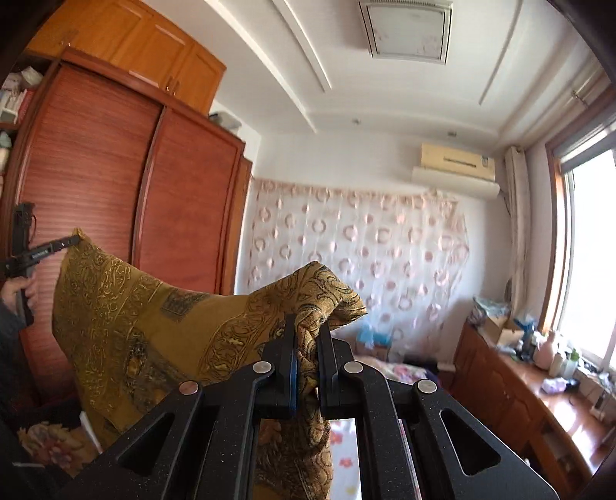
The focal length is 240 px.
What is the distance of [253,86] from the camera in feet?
5.535

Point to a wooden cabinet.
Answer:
(520, 389)

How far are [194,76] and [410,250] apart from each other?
7.523 ft

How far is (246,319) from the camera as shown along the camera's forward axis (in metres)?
0.137

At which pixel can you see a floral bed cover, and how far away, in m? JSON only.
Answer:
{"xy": [347, 454], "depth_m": 0.457}

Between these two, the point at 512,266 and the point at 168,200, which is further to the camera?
the point at 512,266

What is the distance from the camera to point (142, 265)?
102.6 centimetres

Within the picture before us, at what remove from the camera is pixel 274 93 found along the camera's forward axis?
1.793 metres

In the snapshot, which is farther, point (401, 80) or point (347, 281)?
point (347, 281)

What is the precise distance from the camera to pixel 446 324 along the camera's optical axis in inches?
78.41

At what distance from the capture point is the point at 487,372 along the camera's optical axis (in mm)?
1095

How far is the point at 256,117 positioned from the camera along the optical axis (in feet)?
7.441

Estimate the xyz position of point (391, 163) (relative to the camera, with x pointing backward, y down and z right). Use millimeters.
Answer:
(-2165, -1006, 857)

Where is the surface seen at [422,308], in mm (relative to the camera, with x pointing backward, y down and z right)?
(-2070, 437, 1100)

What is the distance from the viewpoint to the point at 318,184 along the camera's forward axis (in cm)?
241.3

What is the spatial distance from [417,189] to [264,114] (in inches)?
69.80

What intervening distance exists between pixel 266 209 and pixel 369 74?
5.770 feet

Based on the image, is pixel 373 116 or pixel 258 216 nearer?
pixel 373 116

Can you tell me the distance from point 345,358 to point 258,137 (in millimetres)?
2981
